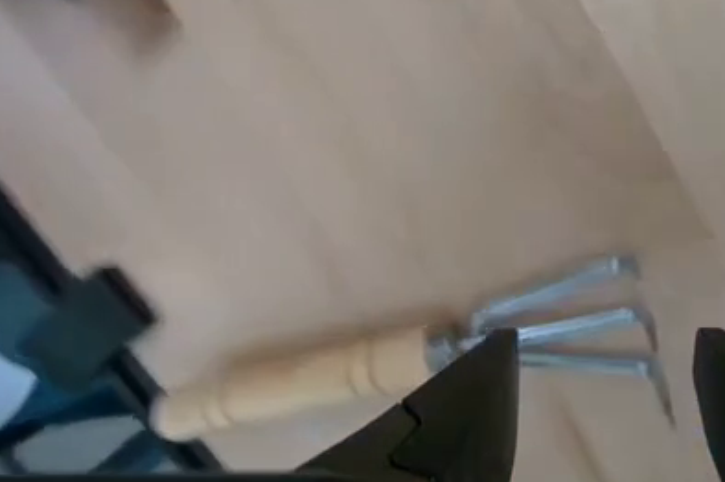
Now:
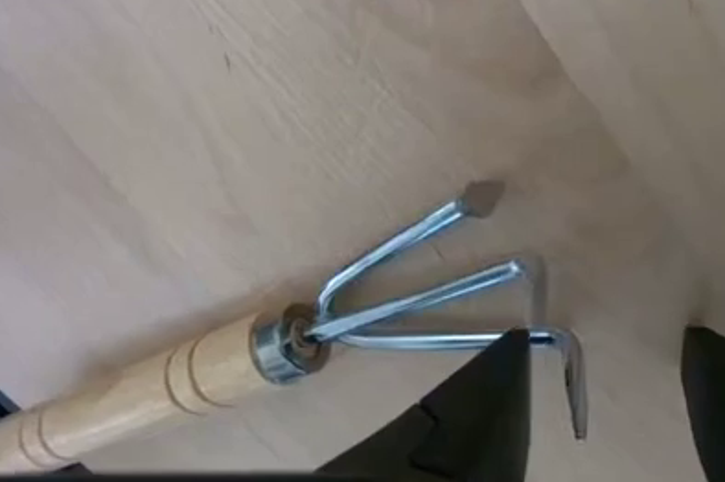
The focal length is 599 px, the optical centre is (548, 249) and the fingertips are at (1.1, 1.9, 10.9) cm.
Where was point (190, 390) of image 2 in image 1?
[365, 379]
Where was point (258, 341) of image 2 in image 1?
[429, 346]
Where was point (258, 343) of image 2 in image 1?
[429, 347]
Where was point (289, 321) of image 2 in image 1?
[451, 333]
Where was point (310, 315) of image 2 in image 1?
[461, 330]
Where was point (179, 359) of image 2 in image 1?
[359, 357]
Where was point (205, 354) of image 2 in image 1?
[382, 353]
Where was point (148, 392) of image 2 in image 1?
[328, 378]
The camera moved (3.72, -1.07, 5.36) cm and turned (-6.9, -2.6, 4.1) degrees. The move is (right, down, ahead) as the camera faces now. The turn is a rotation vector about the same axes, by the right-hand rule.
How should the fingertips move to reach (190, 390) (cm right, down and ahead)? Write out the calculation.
Same point in image 1: (365, 379)
Lens distortion: small
Corrected for the turn = (365, 379) rotated by (6.9, 2.6, -4.1) degrees = (404, 315)
Disparity in x = 404 - 190 = 214 px
Pixels from centre = 404 - 548 = -144 px
Depth = (focal length * move right - pixels from centre * move ahead) / disparity = (599 * 3.72 - (-144) * 5.36) / 214 = (2228.28 - (-771.84)) / 214 = 3000.12 / 214 = 14.0 cm
Right of the camera = (x - centre x) * depth / focal length = (190 - 548) * 14.0 / 599 = -8.4 cm
Down from the camera = (y - centre y) * depth / focal length = (390 - 249) * 14.0 / 599 = 3.3 cm
Offset = (right, down, depth) - fingertips = (-8.4, 3.3, 14.0) - (1.1, 1.9, 10.9) = (-9.5, 1.4, 3.1) cm
Is that point where the fingertips would close? no
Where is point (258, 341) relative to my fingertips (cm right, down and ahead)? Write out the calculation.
Same point in image 1: (429, 346)
Lens distortion: small
Corrected for the turn = (429, 346) rotated by (6.9, 2.6, -4.1) degrees = (463, 280)
Disparity in x = 463 - 258 = 205 px
Pixels from centre = 463 - 548 = -85 px
Depth = (focal length * move right - pixels from centre * move ahead) / disparity = (599 * 3.72 - (-85) * 5.36) / 205 = (2228.28 - (-455.6)) / 205 = 2683.88 / 205 = 13.1 cm
Right of the camera = (x - centre x) * depth / focal length = (258 - 548) * 13.1 / 599 = -6.3 cm
Down from the camera = (y - centre y) * depth / focal length = (341 - 249) * 13.1 / 599 = 2.0 cm
Offset = (right, down, depth) - fingertips = (-6.3, 2.0, 13.1) - (1.1, 1.9, 10.9) = (-7.4, 0.1, 2.2) cm
Is that point where the fingertips would close? no
